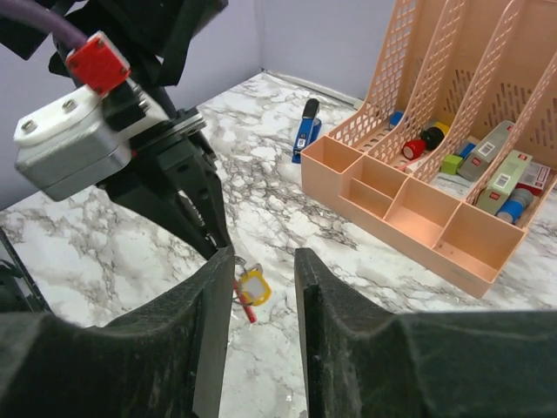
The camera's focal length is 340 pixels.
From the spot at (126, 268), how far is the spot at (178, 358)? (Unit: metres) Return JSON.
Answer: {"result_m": 0.521}
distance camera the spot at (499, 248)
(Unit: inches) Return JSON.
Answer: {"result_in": 18.2}
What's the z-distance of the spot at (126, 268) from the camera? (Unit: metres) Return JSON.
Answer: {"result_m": 0.533}
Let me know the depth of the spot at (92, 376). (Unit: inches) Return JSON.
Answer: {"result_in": 1.6}
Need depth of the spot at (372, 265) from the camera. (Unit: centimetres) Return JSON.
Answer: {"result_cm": 50.9}
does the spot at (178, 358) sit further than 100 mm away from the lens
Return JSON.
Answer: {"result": false}
